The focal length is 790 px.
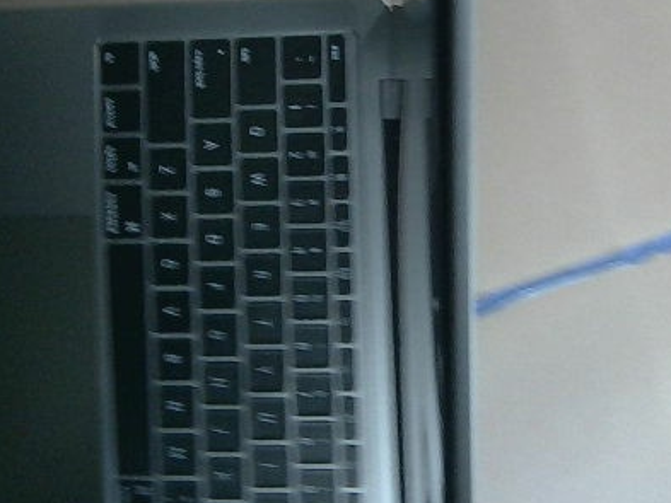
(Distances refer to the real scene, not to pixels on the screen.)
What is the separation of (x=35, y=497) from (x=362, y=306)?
14.5 centimetres

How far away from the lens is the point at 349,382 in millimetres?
292

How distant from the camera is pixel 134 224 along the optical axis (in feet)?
0.971

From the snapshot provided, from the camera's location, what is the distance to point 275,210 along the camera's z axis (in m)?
0.287

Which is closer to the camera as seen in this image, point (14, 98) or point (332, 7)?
point (332, 7)

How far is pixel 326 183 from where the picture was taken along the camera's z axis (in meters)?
0.284

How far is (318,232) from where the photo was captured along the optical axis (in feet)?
0.940

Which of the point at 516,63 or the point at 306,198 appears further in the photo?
the point at 516,63

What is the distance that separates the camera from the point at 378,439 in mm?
294

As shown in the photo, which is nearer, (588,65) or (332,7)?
(332,7)

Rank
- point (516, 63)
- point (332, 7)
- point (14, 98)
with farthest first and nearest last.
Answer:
point (516, 63) > point (14, 98) > point (332, 7)

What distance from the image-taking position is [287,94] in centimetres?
28.2

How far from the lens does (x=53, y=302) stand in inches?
11.99

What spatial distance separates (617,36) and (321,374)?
0.225 metres

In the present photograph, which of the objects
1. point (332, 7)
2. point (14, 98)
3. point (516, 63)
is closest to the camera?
point (332, 7)

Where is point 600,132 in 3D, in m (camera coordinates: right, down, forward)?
(0.130, -0.059, 0.380)

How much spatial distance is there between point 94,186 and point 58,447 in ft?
0.325

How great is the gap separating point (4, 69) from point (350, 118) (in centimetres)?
12.9

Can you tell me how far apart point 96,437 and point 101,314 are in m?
0.046

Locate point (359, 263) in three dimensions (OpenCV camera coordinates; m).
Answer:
(0.009, 0.004, 0.287)

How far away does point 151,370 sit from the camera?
30.1 centimetres

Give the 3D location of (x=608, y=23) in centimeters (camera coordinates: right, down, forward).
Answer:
(13.5, -11.3, 37.7)

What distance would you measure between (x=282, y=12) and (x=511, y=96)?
14.1cm
